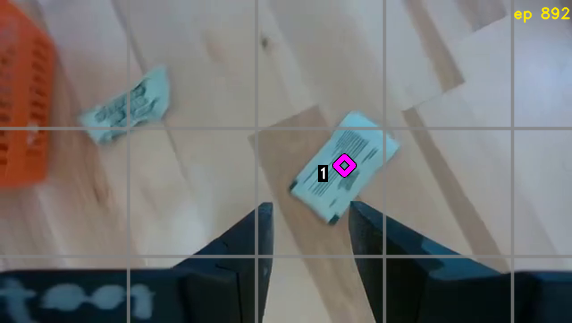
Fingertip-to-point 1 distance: 67 mm.
